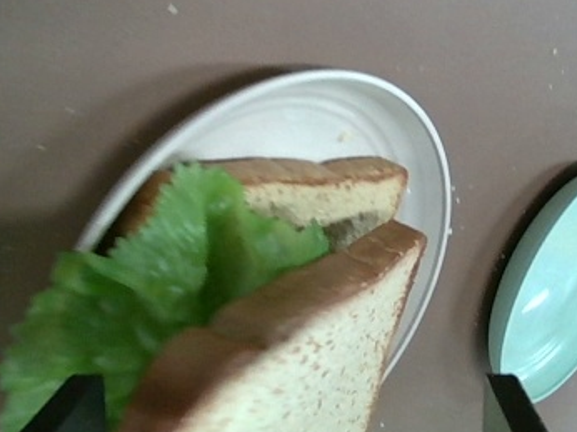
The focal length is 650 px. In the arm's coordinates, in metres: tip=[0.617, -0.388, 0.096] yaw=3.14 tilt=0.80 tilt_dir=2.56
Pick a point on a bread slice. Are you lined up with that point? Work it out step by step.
Bread slice: at (255, 402)
Where the gripper would land if lowered straight down: (286, 378)
Gap right in the image ≈ -0.012 m
Gap up in the image ≈ 0.004 m
Image right, in the arm's axes = (cos(yaw), sin(yaw)) = (cos(3.14), sin(3.14)) = (-1.000, 0.002)
Image up, in the arm's axes = (-sin(yaw), cos(yaw)) = (-0.002, -1.000)
Move = gap right × image right + gap up × image up = -0.012 × (-1.000, 0.002) + 0.004 × (-0.002, -1.000) = (0.012, -0.004) m
Goal = tip + move = (0.617, -0.388) + (0.012, -0.004) = (0.629, -0.392) m
Length of the move = √(0.012² + (-0.004)²) = 0.013 m
Lined up (within 0.02 m)? 0.013 < 0.02, so yes
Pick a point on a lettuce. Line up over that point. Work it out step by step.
Lettuce: at (107, 312)
Where the gripper would land if lowered straight down: (286, 378)
Gap right in the image ≈ -0.023 m
Gap up in the image ≈ -0.006 m, ignoring height (the point only appears above the landing spot because of the viewpoint)
Image right, in the arm's axes = (cos(yaw), sin(yaw)) = (cos(3.14), sin(3.14)) = (-1.000, 0.002)
Image up, in the arm's axes = (-sin(yaw), cos(yaw)) = (-0.002, -1.000)
Move = gap right × image right + gap up × image up = -0.023 × (-1.000, 0.002) + (-0.006) × (-0.002, -1.000) = (0.023, 0.006) m
Goal = tip + move = (0.617, -0.388) + (0.023, 0.006) = (0.640, -0.382) m
Length of the move = √(0.023² + 0.006²) = 0.024 m
Lined up already (within 0.02 m)? 0.024 ≥ 0.02, so no
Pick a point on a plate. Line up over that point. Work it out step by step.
Plate: at (319, 115)
Where the gripper would land if lowered straight down: (286, 378)
Gap right in the image ≈ 0.091 m
Gap up in the image ≈ 0.012 m
Image right, in the arm's axes = (cos(yaw), sin(yaw)) = (cos(3.14), sin(3.14)) = (-1.000, 0.002)
Image up, in the arm's axes = (-sin(yaw), cos(yaw)) = (-0.002, -1.000)
Move = gap right × image right + gap up × image up = 0.091 × (-1.000, 0.002) + 0.012 × (-0.002, -1.000) = (-0.091, -0.012) m
Goal = tip + move = (0.617, -0.388) + (-0.091, -0.012) = (0.526, -0.400) m
Length of the move = √((-0.091)² + (-0.012)²) = 0.092 m
Lined up already (within 0.02 m)? 0.092 ≥ 0.02, so no
